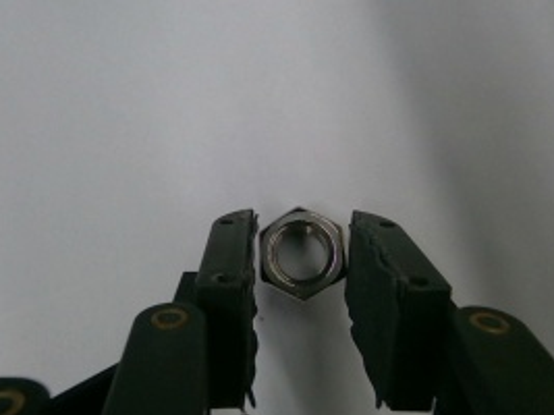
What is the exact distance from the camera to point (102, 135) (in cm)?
13.0

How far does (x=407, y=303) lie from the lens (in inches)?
2.80

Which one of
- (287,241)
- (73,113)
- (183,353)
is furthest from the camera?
(73,113)

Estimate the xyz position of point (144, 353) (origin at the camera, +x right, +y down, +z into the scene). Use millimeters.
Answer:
(-18, 20, 60)

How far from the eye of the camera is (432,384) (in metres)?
0.074

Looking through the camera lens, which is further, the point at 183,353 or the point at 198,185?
the point at 198,185

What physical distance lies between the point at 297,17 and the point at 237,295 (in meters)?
0.096

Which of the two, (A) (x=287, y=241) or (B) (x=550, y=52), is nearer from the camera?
(A) (x=287, y=241)

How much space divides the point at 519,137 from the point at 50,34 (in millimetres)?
142

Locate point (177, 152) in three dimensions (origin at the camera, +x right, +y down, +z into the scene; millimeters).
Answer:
(-29, -16, 128)

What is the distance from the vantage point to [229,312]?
2.83 inches

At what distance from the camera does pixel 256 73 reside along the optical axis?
133mm

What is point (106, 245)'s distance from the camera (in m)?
0.124

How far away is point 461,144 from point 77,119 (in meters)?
0.110

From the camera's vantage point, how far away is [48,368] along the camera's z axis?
11.8 centimetres

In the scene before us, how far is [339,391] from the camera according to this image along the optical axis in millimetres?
115

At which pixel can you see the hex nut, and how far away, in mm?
[301,256], 107 mm

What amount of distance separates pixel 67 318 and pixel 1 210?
38 mm
